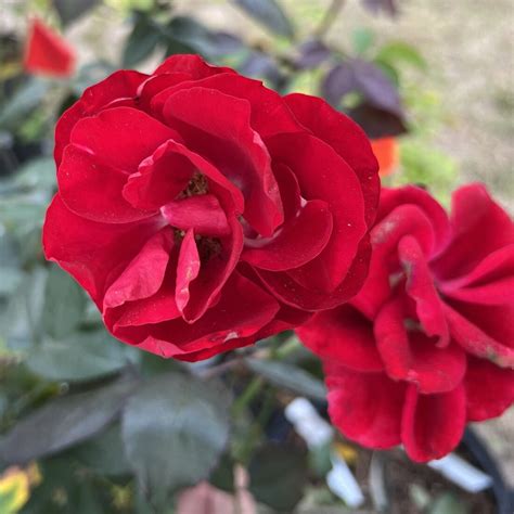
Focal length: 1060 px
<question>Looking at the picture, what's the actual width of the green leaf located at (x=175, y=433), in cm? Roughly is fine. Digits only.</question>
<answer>3</answer>
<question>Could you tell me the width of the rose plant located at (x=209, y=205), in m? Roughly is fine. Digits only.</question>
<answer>0.08</answer>
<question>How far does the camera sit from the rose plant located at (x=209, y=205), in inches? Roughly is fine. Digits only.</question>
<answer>10</answer>
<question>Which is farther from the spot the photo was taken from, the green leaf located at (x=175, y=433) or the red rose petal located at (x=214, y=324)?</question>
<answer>green leaf</answer>
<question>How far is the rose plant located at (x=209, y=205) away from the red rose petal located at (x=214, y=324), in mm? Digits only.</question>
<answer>29</answer>
